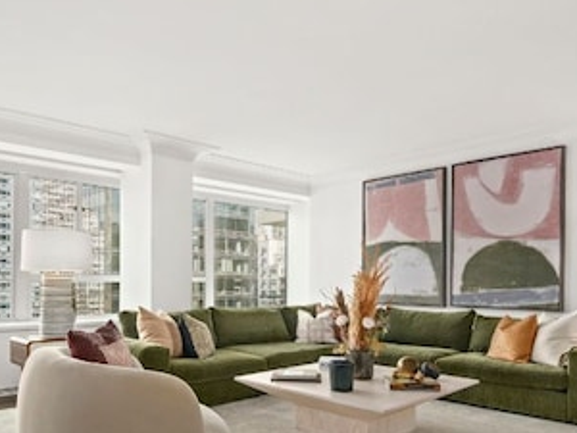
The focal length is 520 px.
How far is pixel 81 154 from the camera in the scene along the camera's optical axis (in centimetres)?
524

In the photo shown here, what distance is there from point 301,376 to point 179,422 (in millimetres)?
1630

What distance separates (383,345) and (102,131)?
356 cm

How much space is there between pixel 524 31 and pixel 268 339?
3.64 meters

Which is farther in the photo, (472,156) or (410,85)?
(472,156)

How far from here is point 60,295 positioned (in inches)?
169

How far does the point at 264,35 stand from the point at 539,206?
3456 millimetres

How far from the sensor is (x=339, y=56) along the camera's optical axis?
3.67 m

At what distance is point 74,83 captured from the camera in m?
3.96

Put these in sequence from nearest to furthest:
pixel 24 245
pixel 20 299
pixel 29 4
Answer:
pixel 29 4 < pixel 24 245 < pixel 20 299

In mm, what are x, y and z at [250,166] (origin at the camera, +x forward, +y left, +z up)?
(6764, 508, 602)

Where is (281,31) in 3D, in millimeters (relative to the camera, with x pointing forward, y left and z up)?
(3280, 61, 1071)

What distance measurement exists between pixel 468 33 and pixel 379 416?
2.29m

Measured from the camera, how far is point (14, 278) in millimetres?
5082

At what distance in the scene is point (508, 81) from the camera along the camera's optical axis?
166 inches

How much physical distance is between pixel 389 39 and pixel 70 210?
12.8 ft

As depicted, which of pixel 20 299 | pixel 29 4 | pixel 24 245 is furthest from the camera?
pixel 20 299

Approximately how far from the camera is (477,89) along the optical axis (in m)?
4.35

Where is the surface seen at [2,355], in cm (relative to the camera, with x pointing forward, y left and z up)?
(462, 273, -132)

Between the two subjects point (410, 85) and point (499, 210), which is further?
point (499, 210)

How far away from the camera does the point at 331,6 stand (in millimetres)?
3011

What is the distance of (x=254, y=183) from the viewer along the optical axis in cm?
694

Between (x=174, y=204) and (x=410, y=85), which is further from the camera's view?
(x=174, y=204)
